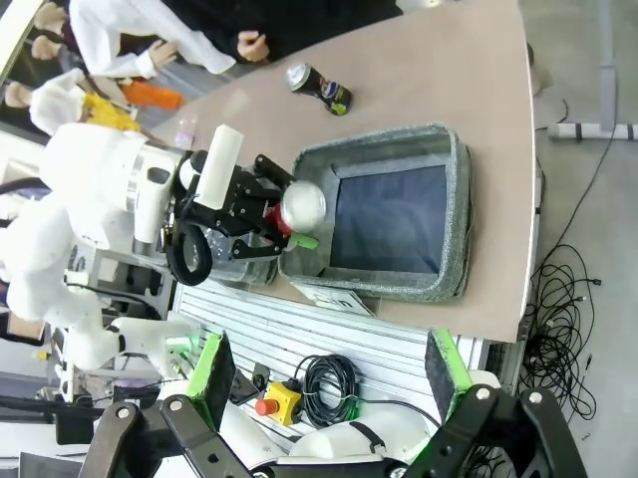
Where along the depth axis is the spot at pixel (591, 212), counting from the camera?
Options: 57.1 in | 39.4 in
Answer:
39.4 in
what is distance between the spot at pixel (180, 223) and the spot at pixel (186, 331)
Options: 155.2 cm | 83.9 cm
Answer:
83.9 cm
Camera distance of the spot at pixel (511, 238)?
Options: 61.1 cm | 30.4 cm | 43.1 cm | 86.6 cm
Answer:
43.1 cm
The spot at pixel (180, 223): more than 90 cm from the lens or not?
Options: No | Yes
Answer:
No
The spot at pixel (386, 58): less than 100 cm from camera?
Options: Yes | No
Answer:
Yes
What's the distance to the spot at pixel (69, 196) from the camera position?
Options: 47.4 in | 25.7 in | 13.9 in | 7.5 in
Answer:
13.9 in
